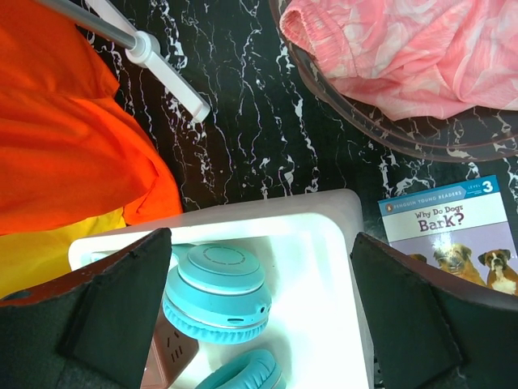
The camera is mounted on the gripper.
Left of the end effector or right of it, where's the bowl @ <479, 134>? From what I can see, right.
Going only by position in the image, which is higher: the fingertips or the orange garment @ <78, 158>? In the image, the orange garment @ <78, 158> appears higher than the fingertips.
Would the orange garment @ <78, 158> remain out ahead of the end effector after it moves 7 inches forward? yes
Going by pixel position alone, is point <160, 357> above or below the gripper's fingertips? Point <160, 357> appears below the gripper's fingertips in the image.
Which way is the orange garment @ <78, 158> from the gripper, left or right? Left.
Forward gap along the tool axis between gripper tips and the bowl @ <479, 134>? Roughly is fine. About 26 centimeters along the axis.
